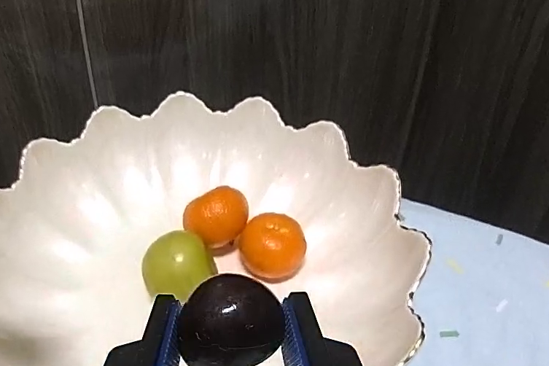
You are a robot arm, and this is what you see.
Which side, left or right, should the arm veer to avoid clipping the small round fruit @ (176, 260)?

right

After mirroring the image left-to-right, would the small orange fruit @ (273, 247) sit to the left or right of the small round fruit @ (176, 260)?

left

